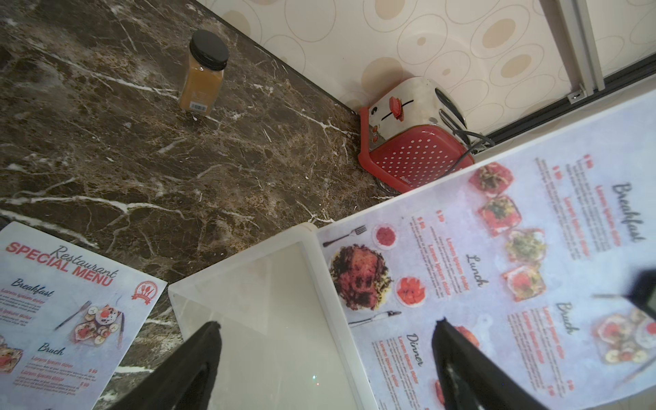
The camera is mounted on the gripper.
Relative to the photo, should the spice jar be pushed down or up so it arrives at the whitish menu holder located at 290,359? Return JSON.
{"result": "down"}

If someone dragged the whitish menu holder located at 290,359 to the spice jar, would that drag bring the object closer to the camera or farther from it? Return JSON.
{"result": "farther"}

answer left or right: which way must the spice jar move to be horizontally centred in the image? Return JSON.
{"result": "right"}

